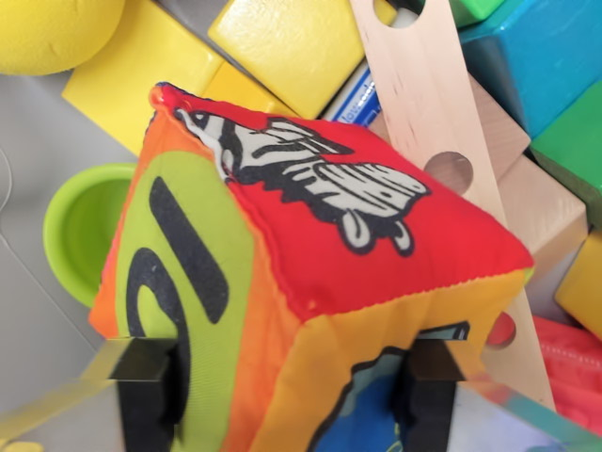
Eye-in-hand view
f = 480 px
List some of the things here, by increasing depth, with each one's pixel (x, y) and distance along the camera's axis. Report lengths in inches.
- yellow ball: [38, 37], 5.0 in
- wooden strip with holes: [420, 77], 5.4 in
- blue block: [535, 57], 5.5 in
- yellow block: [229, 84], 6.2 in
- yellow block: [303, 51], 6.2 in
- yellow block: [149, 47], 6.3 in
- green block: [570, 150], 6.4 in
- green plastic cup: [81, 219], 6.5 in
- blue and white tube: [357, 103], 6.7 in
- red fabric object: [572, 356], 6.8 in
- natural wooden block: [551, 221], 6.8 in

